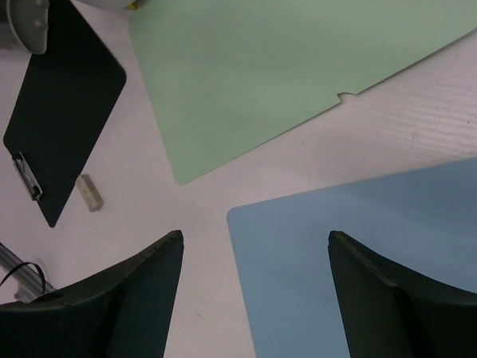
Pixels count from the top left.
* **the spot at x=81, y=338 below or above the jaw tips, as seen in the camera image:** below
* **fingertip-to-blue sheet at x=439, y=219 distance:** 15.0 cm
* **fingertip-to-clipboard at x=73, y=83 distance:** 43.7 cm
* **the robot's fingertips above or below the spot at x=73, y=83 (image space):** below
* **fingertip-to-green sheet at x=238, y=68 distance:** 20.7 cm
